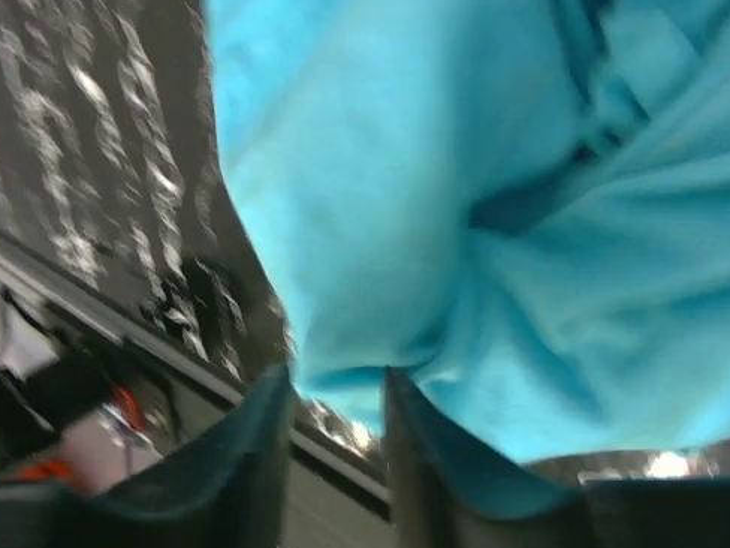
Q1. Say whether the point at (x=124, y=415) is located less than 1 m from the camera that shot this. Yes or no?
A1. Yes

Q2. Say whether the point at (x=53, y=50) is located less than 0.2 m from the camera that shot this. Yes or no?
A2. No

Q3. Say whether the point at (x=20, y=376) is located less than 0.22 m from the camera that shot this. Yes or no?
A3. No

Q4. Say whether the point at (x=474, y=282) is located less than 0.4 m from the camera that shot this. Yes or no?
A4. Yes

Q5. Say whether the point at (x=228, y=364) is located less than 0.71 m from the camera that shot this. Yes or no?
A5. Yes

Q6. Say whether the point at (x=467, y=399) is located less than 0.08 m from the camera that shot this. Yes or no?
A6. No

